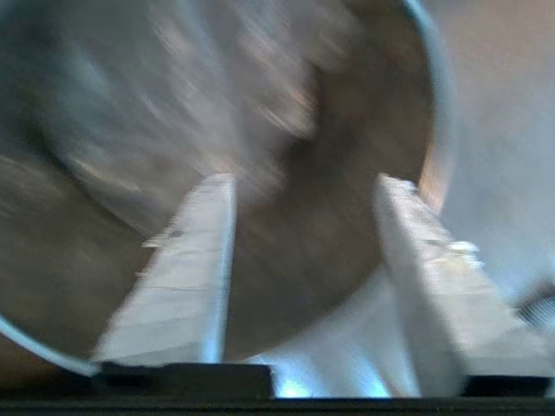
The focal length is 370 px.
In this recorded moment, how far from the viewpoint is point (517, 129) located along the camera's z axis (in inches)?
24.41

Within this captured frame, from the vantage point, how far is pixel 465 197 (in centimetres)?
64.7

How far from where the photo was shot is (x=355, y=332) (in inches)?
28.71

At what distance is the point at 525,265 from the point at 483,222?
216 mm

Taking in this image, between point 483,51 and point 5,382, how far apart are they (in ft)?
2.70

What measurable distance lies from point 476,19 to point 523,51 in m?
0.11

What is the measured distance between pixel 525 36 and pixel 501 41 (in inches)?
1.73

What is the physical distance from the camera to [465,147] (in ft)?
1.95

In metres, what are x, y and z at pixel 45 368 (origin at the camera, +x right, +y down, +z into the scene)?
(-0.332, 0.231, 0.525)

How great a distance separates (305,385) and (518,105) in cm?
63.2

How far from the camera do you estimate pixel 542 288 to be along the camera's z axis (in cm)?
84.8

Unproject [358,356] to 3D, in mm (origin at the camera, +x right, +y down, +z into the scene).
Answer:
(167, 308, 768)

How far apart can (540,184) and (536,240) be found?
150 millimetres

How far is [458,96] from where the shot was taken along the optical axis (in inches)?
21.49

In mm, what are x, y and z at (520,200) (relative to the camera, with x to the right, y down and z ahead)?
(457, -15, 699)

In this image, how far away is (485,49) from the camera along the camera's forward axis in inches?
20.76

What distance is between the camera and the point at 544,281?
2.778ft

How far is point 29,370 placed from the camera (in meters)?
0.52
